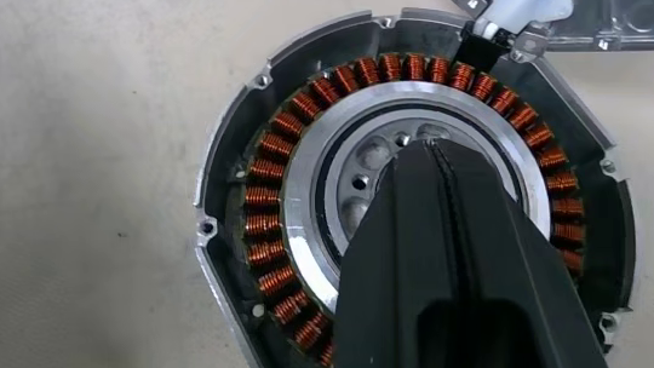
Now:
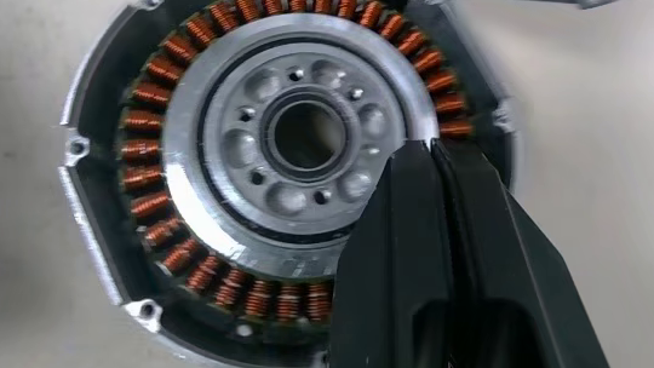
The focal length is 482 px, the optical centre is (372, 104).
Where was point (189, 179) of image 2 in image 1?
[313, 252]
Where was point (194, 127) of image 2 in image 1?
[312, 200]
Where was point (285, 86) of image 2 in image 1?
[393, 152]
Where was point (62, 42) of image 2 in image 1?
[165, 123]
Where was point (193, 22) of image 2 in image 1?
[297, 98]
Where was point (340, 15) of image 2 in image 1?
[435, 80]
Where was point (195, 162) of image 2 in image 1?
[317, 235]
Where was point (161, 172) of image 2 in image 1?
[285, 247]
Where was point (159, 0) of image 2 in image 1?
[269, 79]
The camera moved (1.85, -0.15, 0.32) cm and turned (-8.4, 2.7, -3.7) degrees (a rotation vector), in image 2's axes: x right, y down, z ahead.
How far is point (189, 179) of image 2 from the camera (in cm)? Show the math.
In image 1: (313, 252)
Lens distortion: small
Without the rotation = (313, 252) rotated by (8.4, -2.7, 3.7) degrees = (285, 174)
Disparity in x = 285 - 189 = 96 px
Pixels from centre = 285 - 372 = -87 px
Depth = (focal length · move right - pixels from centre · move ahead) / disparity = (482 · 1.85 - (-87) · 0.32) / 96 = (891.7 - (-27.84)) / 96 = 919.54 / 96 = 9.6 cm
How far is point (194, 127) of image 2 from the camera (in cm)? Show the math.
In image 1: (312, 200)
Lens distortion: small
Without the rotation = (312, 200) rotated by (8.4, -2.7, 3.7) degrees = (286, 124)
Disparity in x = 286 - 194 = 92 px
Pixels from centre = 286 - 372 = -86 px
Depth = (focal length · move right - pixels from centre · move ahead) / disparity = (482 · 1.85 - (-86) · 0.32) / 92 = (891.7 - (-27.52)) / 92 = 919.22 / 92 = 10.0 cm
